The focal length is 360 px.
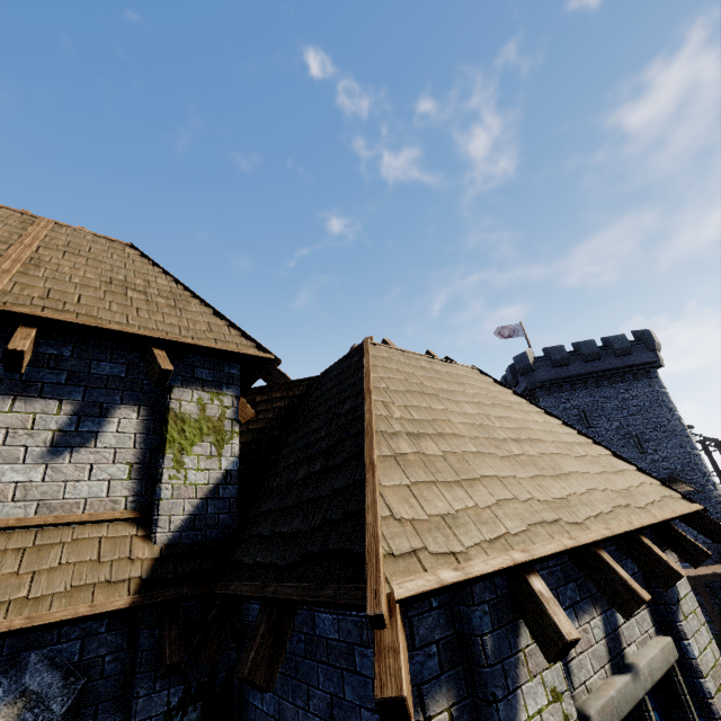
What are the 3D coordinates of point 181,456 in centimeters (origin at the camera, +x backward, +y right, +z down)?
(-469, -232, 125)

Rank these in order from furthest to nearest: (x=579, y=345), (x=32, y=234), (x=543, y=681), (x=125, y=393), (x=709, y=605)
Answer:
(x=579, y=345)
(x=709, y=605)
(x=32, y=234)
(x=125, y=393)
(x=543, y=681)

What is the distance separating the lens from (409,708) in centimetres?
167

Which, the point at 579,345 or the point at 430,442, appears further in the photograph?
the point at 579,345

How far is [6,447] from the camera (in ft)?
12.8

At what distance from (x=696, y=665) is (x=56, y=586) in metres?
7.22

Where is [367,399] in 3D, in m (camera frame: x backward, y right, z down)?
(-4.02, 0.08, 0.43)

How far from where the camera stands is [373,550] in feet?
7.25

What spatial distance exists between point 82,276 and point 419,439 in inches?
215

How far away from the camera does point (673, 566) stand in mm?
4062

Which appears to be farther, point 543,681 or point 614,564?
point 614,564

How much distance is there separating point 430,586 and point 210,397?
4.12 metres

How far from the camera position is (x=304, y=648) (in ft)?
11.0

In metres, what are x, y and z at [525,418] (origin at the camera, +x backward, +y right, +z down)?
(-6.14, 2.81, 0.99)

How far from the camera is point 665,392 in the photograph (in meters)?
29.0

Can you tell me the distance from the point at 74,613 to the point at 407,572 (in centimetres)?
323

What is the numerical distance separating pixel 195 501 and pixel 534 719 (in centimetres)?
396

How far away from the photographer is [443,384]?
572 cm

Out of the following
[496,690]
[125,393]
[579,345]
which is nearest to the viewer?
[496,690]

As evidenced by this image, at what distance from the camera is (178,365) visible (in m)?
5.16

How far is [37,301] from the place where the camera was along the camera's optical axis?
4.36 m

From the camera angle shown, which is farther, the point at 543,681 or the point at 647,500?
the point at 647,500

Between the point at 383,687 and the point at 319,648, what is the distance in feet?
6.15
